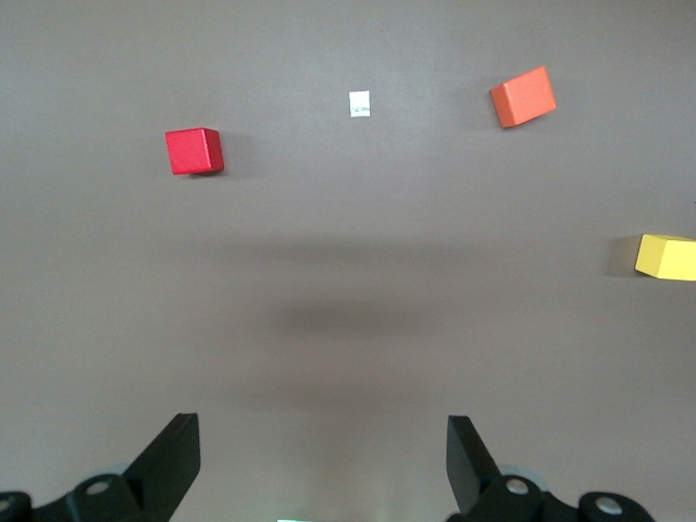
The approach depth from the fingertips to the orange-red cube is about 0.332 metres.
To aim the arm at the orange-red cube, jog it 0.204 metres to the right and 0.225 metres up.
